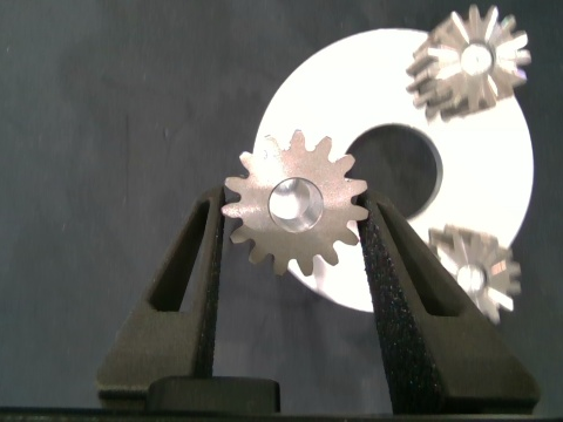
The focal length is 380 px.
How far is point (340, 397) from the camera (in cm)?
20.7
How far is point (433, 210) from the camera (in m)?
0.192
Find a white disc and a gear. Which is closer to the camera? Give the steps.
White disc: at (343, 97), depth ≈ 18.5 cm
Gear: at (296, 210), depth ≈ 11.8 cm
Depths: 11.8 < 18.5
Closer to the camera: gear
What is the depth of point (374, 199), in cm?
11.0
